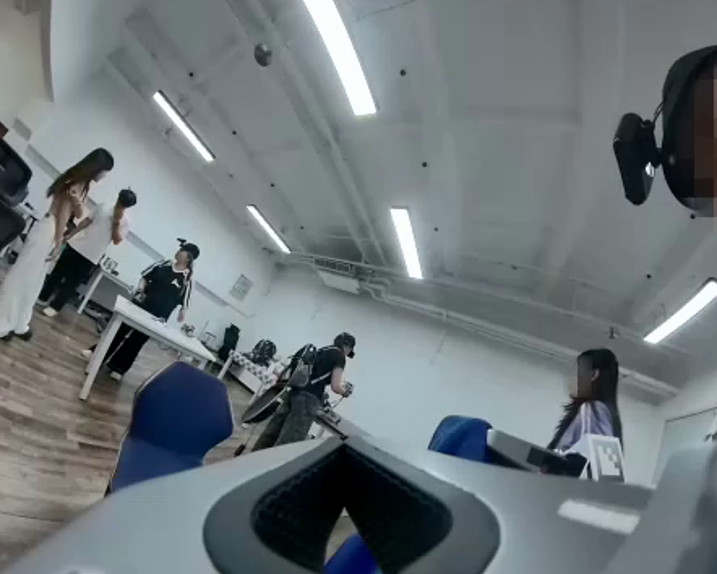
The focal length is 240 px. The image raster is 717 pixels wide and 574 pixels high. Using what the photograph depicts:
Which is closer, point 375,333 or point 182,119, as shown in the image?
point 182,119

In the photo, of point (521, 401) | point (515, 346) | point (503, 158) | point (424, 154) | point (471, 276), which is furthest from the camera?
point (471, 276)

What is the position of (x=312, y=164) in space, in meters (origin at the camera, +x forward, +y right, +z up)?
(3.325, -0.631, 1.753)

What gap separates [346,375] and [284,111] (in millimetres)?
4074

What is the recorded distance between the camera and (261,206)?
455.9 cm

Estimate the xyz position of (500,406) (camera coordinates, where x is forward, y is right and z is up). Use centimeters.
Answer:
(315.8, 215.8, -172.2)

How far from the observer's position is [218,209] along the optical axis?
4502mm

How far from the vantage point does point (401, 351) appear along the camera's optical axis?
409.9 centimetres

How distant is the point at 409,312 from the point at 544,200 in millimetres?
2769

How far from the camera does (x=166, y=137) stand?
3.175 metres

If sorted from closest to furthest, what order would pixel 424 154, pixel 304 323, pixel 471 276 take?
pixel 424 154
pixel 471 276
pixel 304 323

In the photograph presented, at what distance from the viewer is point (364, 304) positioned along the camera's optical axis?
15.984ft

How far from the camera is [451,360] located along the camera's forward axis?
12.349 feet

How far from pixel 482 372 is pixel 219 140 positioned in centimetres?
553.8

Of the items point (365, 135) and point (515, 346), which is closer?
point (365, 135)

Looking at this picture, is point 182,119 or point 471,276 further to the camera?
point 471,276

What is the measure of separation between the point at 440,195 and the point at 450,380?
8.915ft

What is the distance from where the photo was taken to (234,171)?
12.779 feet

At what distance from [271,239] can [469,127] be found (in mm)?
4306

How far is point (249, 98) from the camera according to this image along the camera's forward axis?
8.623 ft

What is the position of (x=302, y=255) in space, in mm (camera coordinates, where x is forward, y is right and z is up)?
(5069, -1163, 677)

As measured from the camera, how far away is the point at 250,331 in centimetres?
538.6

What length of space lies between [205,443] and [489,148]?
3349mm
